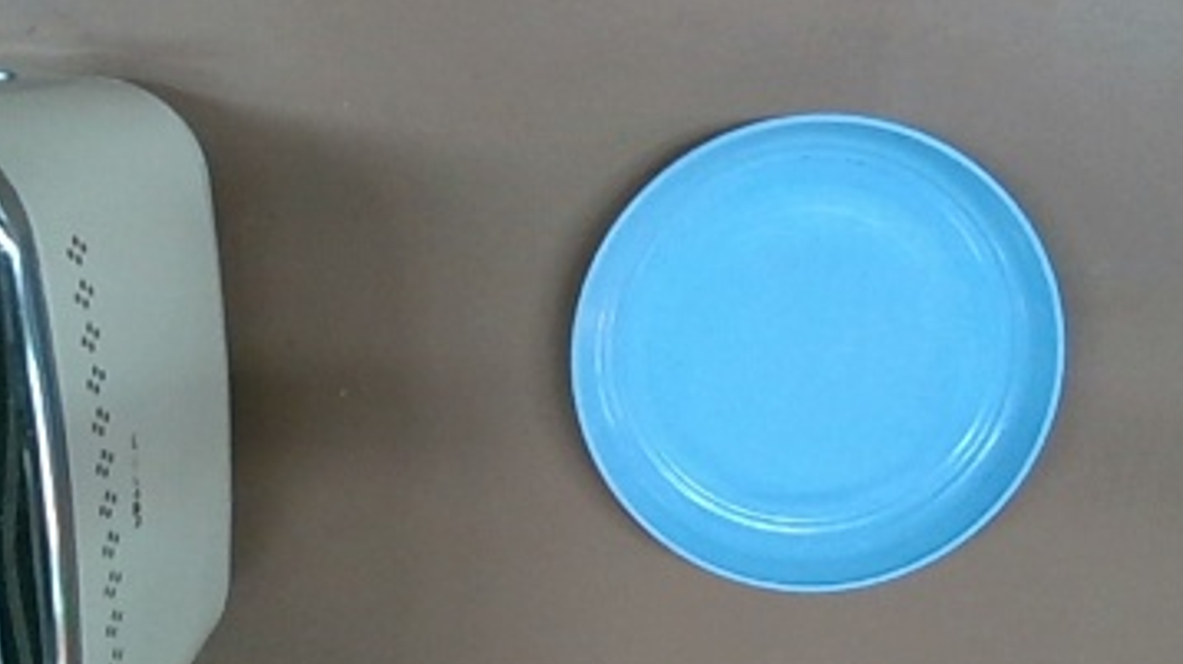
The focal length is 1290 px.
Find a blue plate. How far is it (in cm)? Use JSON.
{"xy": [817, 338], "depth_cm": 53.1}
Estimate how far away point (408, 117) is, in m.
0.517
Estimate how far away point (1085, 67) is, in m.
0.519
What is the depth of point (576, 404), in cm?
51.7
